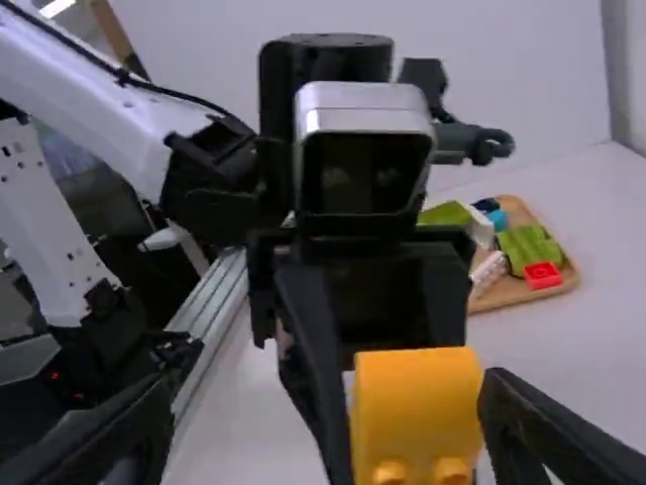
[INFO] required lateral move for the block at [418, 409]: right
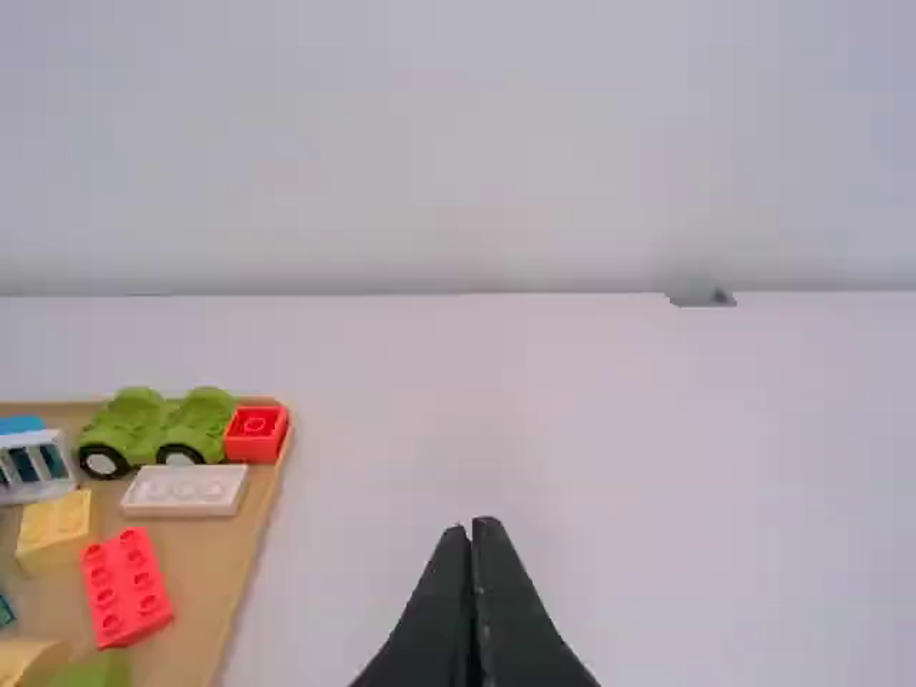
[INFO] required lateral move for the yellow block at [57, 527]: left
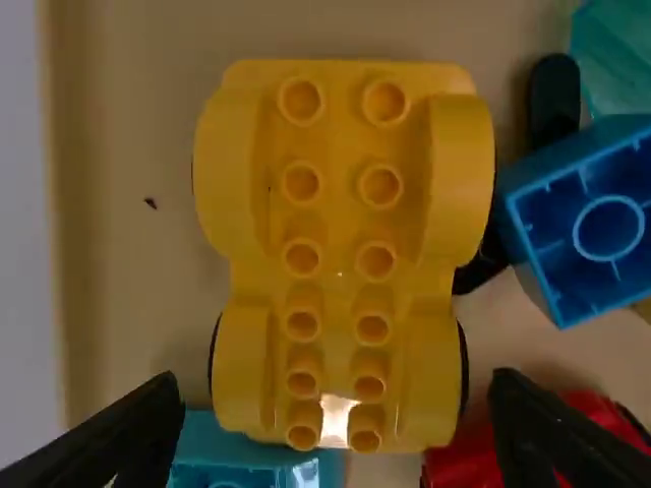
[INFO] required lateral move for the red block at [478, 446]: right
